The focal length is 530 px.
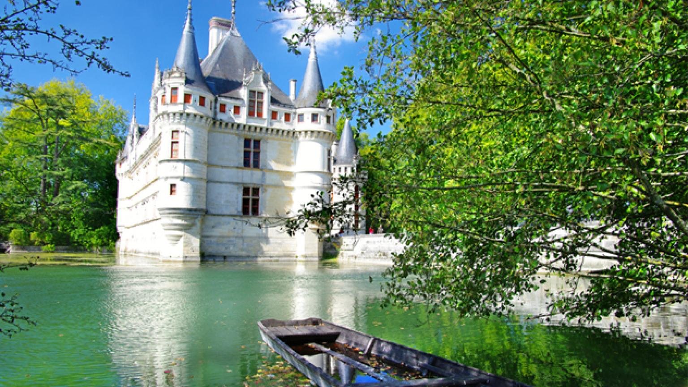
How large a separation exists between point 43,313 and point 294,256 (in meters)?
21.1

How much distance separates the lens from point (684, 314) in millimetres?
9609

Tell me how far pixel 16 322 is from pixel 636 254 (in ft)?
29.2

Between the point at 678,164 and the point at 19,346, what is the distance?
7.83 m

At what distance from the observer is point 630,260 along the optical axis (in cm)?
443

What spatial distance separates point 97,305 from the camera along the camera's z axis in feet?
35.3

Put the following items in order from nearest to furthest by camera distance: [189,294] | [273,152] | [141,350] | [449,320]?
[141,350], [449,320], [189,294], [273,152]

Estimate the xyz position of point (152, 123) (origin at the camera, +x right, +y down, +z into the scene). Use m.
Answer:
(-12.65, -4.64, 34.88)

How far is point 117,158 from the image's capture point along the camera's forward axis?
5084cm

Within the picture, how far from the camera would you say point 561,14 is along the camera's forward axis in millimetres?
4016

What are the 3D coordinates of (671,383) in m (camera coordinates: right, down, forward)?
(3.32, 1.93, 5.34)

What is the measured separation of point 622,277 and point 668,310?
6.61 meters

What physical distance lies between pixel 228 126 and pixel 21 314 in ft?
68.2

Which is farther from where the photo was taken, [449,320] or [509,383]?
[449,320]

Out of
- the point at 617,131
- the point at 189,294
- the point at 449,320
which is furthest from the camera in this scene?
the point at 189,294

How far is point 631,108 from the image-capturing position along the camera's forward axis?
3.32 meters

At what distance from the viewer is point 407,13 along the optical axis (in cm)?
421

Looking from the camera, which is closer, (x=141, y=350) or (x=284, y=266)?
(x=141, y=350)

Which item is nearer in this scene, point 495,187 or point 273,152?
point 495,187

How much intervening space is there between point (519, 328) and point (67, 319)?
7.56 metres

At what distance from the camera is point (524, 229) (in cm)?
430

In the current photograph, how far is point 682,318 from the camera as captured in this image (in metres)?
9.19

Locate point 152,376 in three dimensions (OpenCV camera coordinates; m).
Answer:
(-2.04, 1.95, 5.62)
